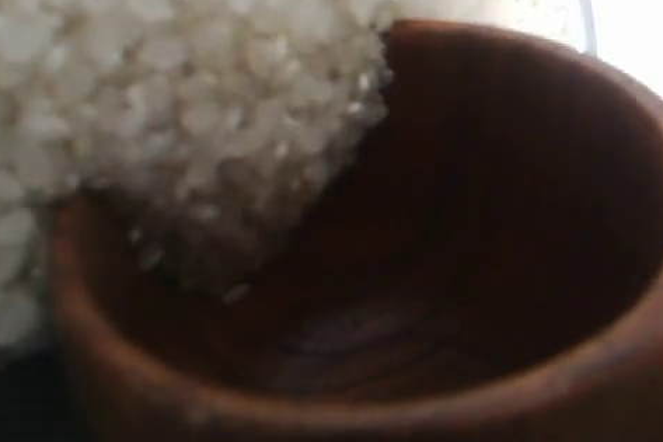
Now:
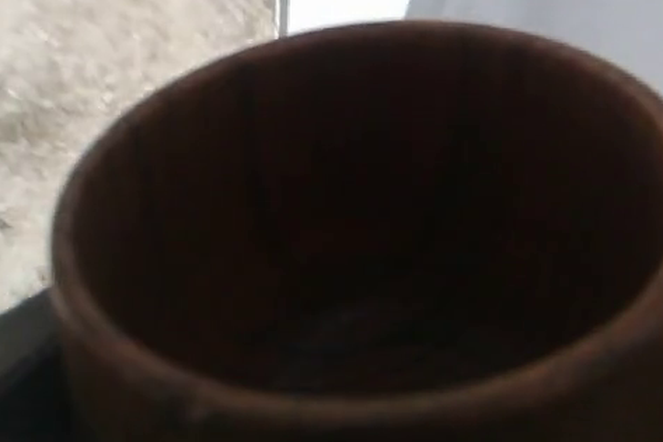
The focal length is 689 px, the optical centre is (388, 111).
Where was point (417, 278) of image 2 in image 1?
moved
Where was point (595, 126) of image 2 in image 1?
moved
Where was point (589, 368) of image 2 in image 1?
on the gripper
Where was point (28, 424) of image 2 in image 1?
on the gripper
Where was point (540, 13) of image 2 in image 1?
out of view
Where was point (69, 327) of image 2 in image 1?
on the gripper
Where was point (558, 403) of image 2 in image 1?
on the gripper
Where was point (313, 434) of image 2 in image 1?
on the gripper
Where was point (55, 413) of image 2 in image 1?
on the gripper
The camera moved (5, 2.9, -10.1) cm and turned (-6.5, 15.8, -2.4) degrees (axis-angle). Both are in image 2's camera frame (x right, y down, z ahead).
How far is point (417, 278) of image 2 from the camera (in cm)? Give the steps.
Same point in image 1: it moved, so can't triangulate
Estimated depth ≈ 12.5 cm
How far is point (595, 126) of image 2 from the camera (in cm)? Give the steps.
Same point in image 1: it moved, so can't triangulate
Estimated depth ≈ 10.0 cm
